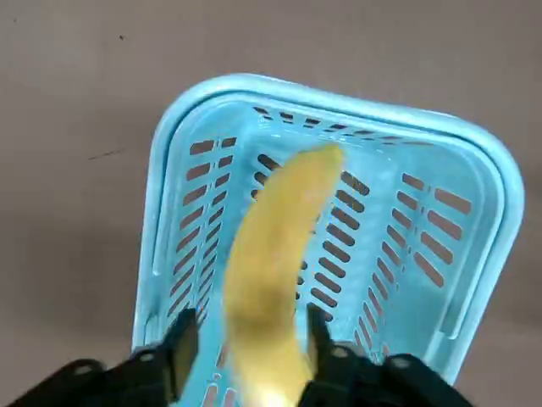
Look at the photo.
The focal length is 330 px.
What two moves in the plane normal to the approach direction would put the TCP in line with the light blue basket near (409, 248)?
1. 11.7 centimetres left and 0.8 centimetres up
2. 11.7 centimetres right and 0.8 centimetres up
2. 11.7 centimetres right and 0.8 centimetres up
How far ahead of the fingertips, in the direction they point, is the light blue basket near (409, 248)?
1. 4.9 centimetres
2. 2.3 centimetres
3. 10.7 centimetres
3. 10.7 centimetres
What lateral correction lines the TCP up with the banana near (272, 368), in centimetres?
0.9 centimetres right
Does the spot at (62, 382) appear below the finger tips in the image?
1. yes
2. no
1. yes
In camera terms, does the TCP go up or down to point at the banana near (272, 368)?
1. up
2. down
2. down
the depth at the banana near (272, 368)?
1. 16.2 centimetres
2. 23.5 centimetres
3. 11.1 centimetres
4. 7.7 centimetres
1. 16.2 centimetres
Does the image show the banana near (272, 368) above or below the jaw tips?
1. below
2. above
1. below
